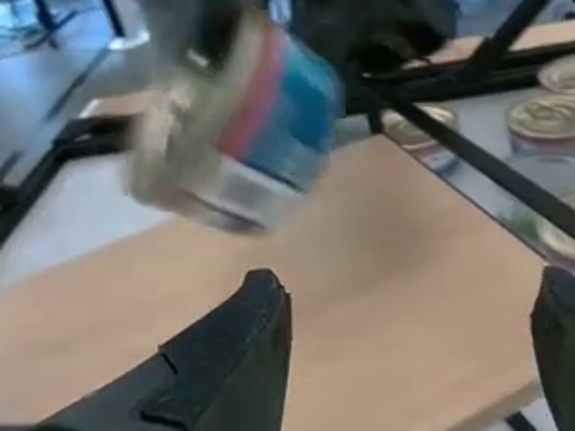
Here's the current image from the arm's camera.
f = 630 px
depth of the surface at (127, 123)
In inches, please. Around 33.1 inches.
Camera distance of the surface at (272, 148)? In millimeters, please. It's roughly 212 millimeters from the lens.
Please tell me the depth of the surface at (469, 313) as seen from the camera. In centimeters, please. About 24.3 centimeters.
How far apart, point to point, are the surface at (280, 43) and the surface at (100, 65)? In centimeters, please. About 401.1 centimeters.
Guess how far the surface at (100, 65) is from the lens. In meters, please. Roughly 3.964 meters from the viewpoint.
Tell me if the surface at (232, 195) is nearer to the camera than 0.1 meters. No
